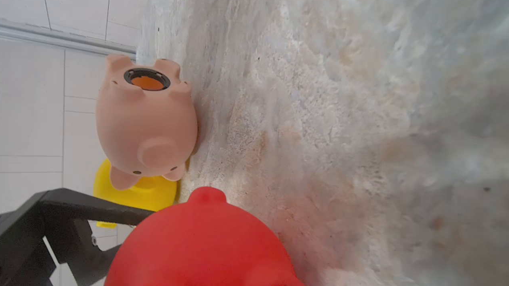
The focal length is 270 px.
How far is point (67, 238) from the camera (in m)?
0.185
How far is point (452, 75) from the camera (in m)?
0.094
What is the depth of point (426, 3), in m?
0.101
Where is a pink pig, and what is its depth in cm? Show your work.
Location: (146, 112)
Opposite edges: (96, 126), (194, 109)
Size in the image = √((194 - 96)² + (126 - 109)²) = 99 px
True size ≈ 9.3 cm
Distance = focal length × true size / size in the image = 270 × 9.3 / 99 = 25.4 cm
